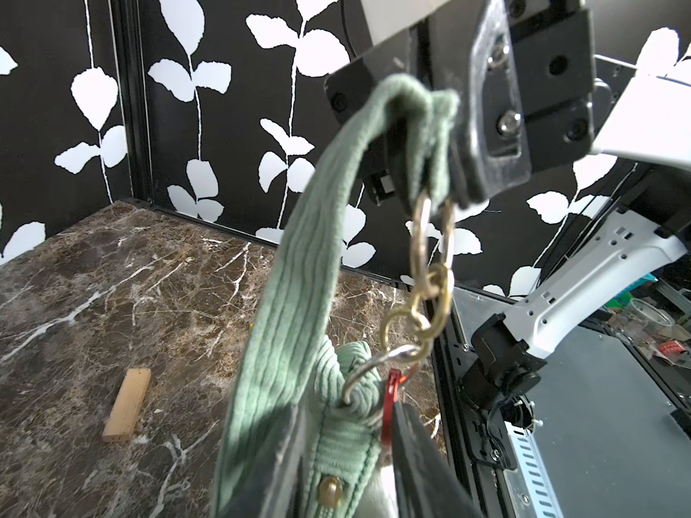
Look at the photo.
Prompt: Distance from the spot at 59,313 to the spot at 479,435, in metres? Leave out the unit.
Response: 0.63

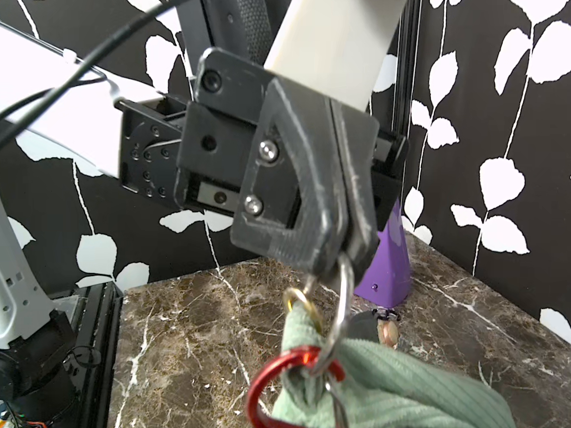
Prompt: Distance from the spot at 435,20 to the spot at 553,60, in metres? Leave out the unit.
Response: 0.29

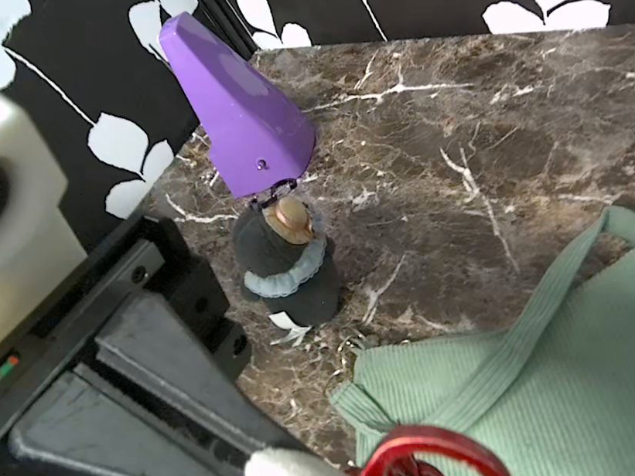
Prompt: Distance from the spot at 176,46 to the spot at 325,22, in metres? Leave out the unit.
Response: 0.30

